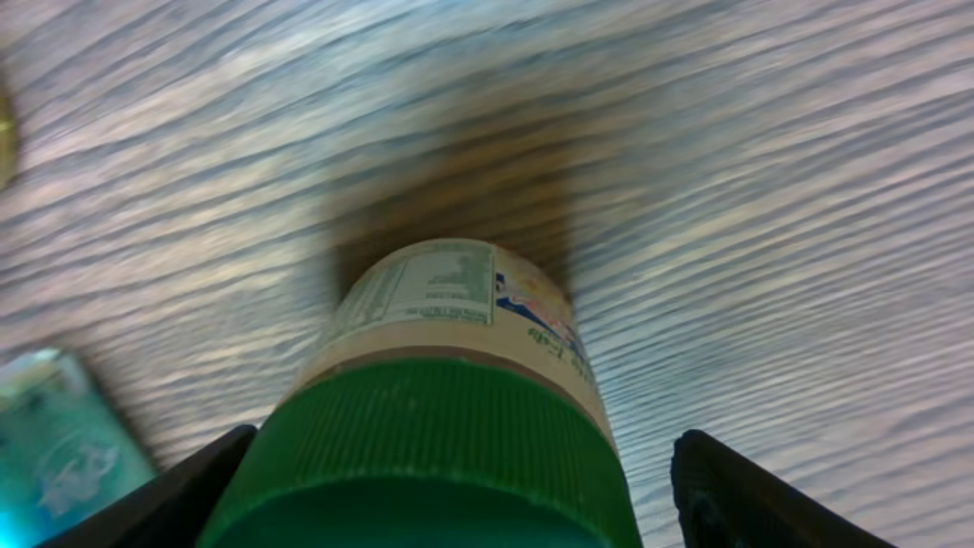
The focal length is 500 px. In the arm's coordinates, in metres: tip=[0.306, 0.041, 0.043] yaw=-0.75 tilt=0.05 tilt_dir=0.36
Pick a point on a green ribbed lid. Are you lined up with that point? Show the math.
Green ribbed lid: at (423, 451)
Going straight down, the gripper lands at: (479, 326)
Offset right in the image ≈ -0.008 m
Offset up in the image ≈ 0.020 m (as if seen from straight overhead; perspective puts the point's pixel below the landing spot)
Image right, in the arm's axes = (cos(yaw), sin(yaw)) = (cos(-0.75), sin(-0.75)) = (0.732, -0.682)
Image up, in the arm's axes = (-sin(yaw), cos(yaw)) = (0.682, 0.732)
Move = offset right · image right + offset up · image up = -0.008 · (0.732, -0.682) + 0.020 · (0.682, 0.732) = (0.008, 0.020) m
Target = tip + move = (0.306, 0.041) + (0.008, 0.020) = (0.314, 0.061) m
Distance to move = √(0.008² + 0.020²) = 0.022 m
Lined up (within 0.02 m)? 0.022 ≥ 0.02, so no
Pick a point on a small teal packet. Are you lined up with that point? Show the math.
Small teal packet: at (76, 465)
Going straight down, the gripper lands at: (479, 326)
Offset right in the image ≈ -0.112 m
Offset up in the image ≈ -0.035 m
Image right, in the arm's axes = (cos(yaw), sin(yaw)) = (cos(-0.75), sin(-0.75)) = (0.732, -0.682)
Image up, in the arm's axes = (-sin(yaw), cos(yaw)) = (0.682, 0.732)
Move = offset right · image right + offset up · image up = -0.112 · (0.732, -0.682) + (-0.035) · (0.682, 0.732) = (-0.106, 0.051) m
Target = tip + move = (0.306, 0.041) + (-0.106, 0.051) = (0.200, 0.092) m
Distance to move = √((-0.106)² + 0.051²) = 0.118 m
Lined up (within 0.02 m)? 0.118 ≥ 0.02, so no
